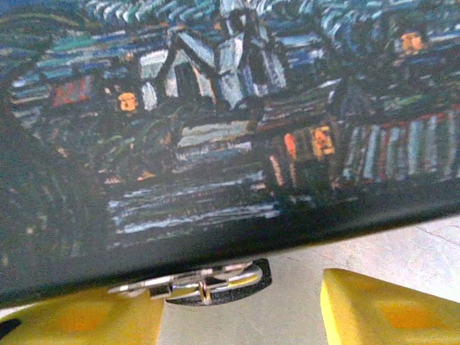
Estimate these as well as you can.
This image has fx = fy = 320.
[request] How much do the fingers need to go left or right to get in line with the painted tin box seen at x=229, y=101?
[reply] 0.3cm left
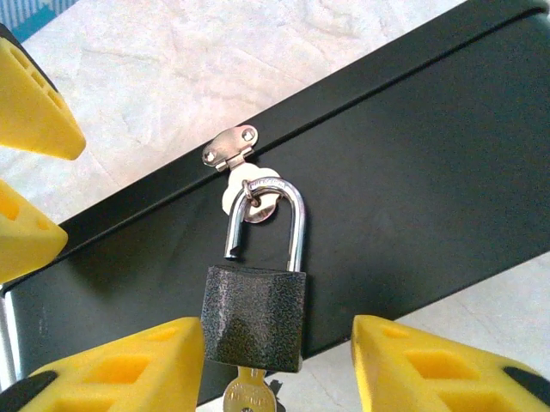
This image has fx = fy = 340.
[request] How much do the fingers need to go left or right to get in line with the key?
[reply] 0.9cm left
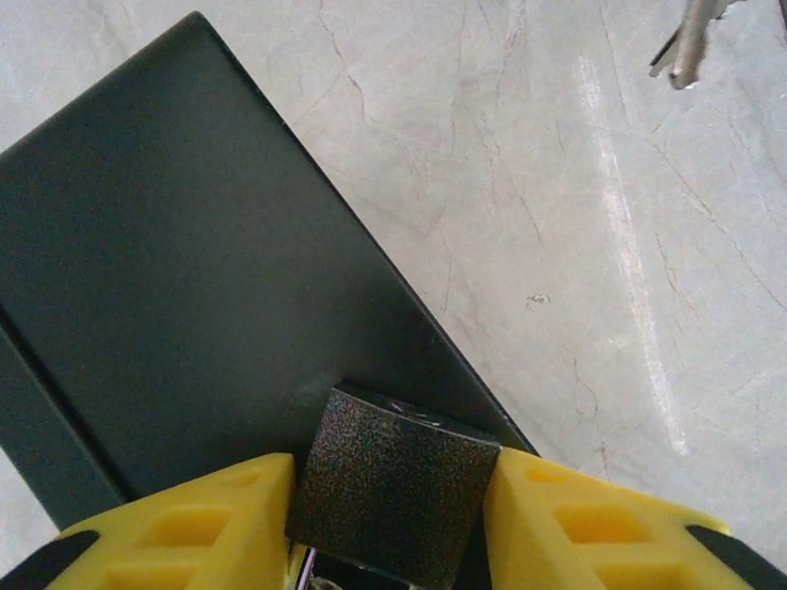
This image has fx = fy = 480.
[request] How much do the fingers need to go left or right to get in line with the dark box seen at x=185, y=271?
[reply] 4.2cm left
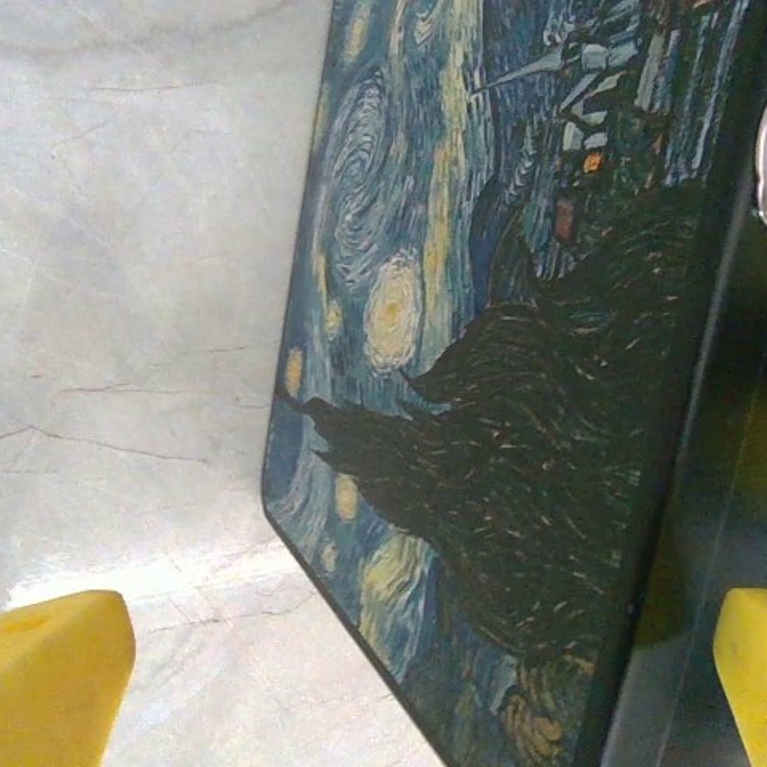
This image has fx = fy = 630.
[request] How much do the fingers need to go left or right to get in line with the swirling blue-and-yellow night sky seen at x=508, y=401?
[reply] 1.6cm right
